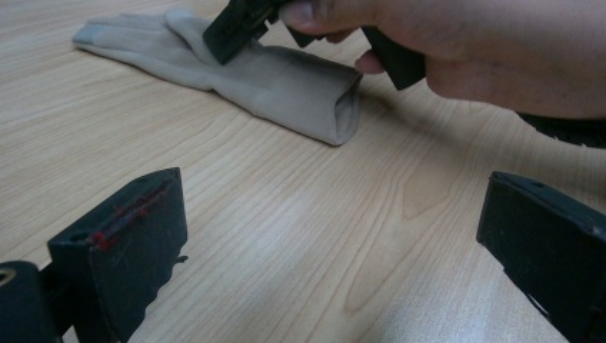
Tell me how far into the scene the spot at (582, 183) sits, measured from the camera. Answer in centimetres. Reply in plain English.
Looks like 18.7 cm.
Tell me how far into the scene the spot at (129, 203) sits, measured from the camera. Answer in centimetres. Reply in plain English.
Looks like 6.5 cm.
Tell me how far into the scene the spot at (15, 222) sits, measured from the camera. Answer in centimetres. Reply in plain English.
Looks like 13.6 cm.
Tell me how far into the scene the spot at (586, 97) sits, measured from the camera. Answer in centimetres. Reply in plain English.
Looks like 14.1 cm.
